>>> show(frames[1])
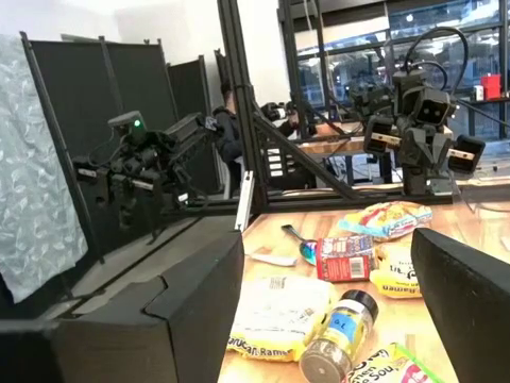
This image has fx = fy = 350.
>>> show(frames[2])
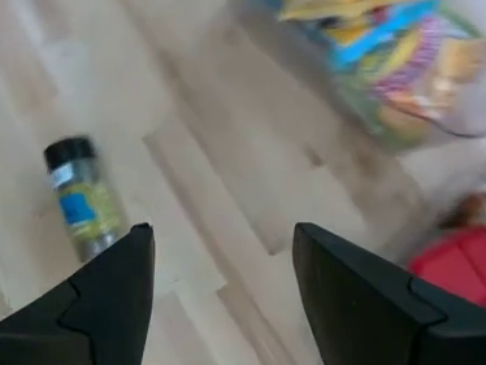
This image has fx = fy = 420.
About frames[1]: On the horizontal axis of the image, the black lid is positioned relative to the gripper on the right.
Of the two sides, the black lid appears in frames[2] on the left.
